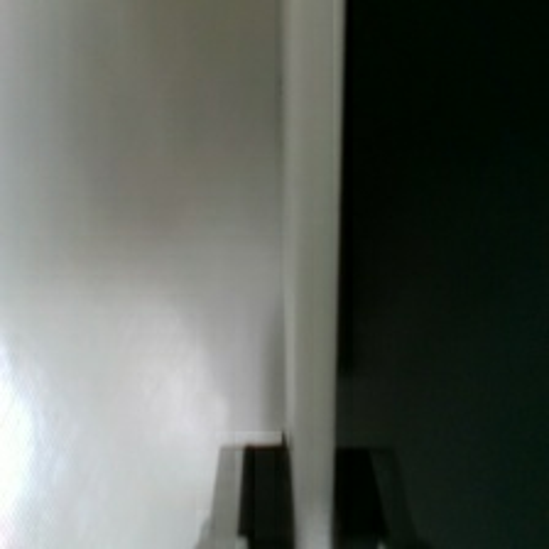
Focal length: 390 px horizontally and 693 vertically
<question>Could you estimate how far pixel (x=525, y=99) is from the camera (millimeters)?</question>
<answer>89</answer>
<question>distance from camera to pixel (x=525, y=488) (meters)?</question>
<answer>0.111</answer>
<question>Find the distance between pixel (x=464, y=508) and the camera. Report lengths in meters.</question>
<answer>0.111</answer>
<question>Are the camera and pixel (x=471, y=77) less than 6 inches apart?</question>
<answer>Yes</answer>
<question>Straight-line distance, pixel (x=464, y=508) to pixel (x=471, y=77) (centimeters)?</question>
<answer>6.8</answer>
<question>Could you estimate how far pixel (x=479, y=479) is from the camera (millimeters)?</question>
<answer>109</answer>
